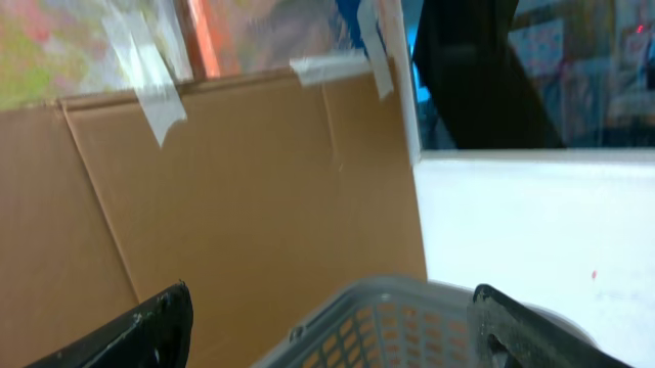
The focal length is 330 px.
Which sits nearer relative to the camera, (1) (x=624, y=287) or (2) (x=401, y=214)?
(1) (x=624, y=287)

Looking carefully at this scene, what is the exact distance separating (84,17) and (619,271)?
0.856m

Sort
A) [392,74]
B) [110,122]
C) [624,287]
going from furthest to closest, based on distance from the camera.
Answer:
[392,74]
[624,287]
[110,122]

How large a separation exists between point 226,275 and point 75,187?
0.778 feet

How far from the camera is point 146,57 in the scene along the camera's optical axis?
0.437 meters

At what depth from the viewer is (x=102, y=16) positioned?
410mm

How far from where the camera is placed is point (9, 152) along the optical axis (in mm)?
351

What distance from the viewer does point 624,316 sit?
1.808 feet

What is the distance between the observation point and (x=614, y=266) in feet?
1.769

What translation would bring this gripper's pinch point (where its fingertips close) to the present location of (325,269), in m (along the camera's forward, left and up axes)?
(0.544, 0.007, -0.133)

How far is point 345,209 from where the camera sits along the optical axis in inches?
25.96

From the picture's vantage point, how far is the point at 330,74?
0.616 m

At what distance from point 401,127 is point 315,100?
0.238m

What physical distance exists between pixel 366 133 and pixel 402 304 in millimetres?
344

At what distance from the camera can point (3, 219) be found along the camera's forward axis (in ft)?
1.152

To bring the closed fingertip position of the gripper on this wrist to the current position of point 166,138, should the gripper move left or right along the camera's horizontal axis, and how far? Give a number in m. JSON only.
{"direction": "left", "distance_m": 0.224}

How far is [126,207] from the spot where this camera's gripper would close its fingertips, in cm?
42.6

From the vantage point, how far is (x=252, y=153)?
534 millimetres

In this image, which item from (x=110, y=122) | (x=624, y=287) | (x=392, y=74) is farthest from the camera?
(x=392, y=74)

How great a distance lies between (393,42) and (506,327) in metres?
0.701

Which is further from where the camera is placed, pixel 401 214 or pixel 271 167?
pixel 401 214

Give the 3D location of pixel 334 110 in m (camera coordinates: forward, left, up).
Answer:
(0.628, -0.008, 0.136)

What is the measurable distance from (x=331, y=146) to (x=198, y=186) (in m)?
0.253

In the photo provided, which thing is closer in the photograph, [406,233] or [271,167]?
[271,167]

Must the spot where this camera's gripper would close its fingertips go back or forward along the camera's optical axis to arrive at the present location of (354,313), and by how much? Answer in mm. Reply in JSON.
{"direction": "forward", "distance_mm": 389}

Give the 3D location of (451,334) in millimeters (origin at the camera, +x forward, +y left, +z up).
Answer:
(441, -163, -203)

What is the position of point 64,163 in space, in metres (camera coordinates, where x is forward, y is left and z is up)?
(0.382, 0.308, 0.023)
